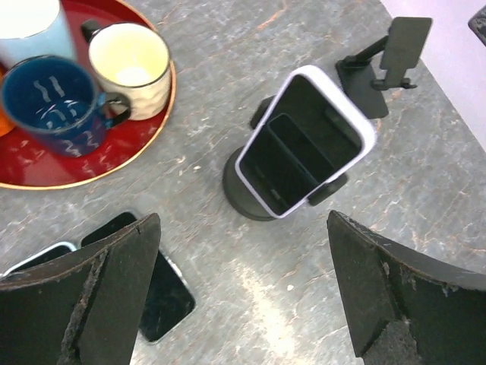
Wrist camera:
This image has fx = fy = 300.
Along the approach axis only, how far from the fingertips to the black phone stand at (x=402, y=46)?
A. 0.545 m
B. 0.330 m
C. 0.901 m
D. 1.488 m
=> B. 0.330 m
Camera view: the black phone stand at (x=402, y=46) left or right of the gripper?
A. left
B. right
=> B. right
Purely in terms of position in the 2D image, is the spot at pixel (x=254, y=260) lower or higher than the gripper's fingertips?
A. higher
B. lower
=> B. lower
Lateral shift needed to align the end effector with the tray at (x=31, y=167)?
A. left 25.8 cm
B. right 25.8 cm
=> A. left 25.8 cm
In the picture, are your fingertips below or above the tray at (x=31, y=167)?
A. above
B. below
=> B. below
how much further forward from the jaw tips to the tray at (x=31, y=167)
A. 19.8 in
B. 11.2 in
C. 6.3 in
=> C. 6.3 in
